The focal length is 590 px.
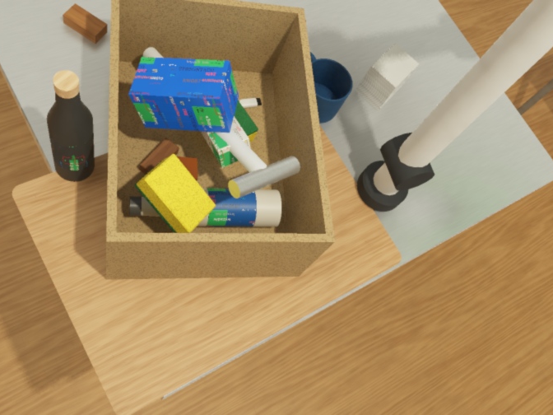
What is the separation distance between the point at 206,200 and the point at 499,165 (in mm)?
626

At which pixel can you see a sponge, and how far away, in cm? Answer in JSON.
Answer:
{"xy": [175, 195], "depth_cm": 82.2}

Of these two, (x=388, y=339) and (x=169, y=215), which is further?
(x=388, y=339)

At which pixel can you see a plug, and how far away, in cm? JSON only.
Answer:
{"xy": [250, 102], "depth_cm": 104.5}

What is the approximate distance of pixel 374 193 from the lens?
1.012 meters

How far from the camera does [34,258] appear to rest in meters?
1.642

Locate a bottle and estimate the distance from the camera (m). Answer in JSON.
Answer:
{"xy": [71, 130], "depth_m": 0.786}

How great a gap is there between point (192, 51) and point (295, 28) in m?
0.183

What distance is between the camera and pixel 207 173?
3.217 feet

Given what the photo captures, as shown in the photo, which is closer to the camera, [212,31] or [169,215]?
[169,215]

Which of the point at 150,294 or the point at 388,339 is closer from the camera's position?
the point at 150,294

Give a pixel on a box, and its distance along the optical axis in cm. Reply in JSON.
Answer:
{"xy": [185, 94], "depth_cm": 80.3}

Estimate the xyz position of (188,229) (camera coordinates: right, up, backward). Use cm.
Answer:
(-12.4, -3.0, -82.3)

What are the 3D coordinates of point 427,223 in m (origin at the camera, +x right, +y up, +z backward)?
(0.273, -0.029, -1.062)

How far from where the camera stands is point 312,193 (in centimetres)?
86.3

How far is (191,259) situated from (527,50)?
49.8cm

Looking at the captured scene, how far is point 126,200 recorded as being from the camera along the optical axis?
0.926 metres

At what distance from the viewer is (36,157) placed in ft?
5.760

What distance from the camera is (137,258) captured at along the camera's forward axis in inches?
31.35

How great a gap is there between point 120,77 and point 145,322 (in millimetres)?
422

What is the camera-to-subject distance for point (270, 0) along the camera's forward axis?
1.168m
